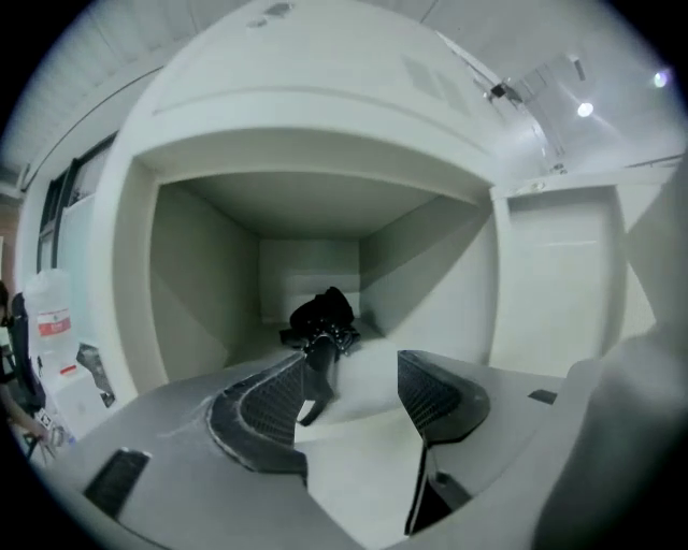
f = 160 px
| lens-to-spot at pixel (x=314, y=273) distance | 453 mm |
| depth at the spot at pixel (x=363, y=411) | 136 mm |
| the spot at pixel (x=350, y=225) camera range | 319 mm |
| the spot at pixel (x=310, y=235) distance from viewpoint | 390 mm |
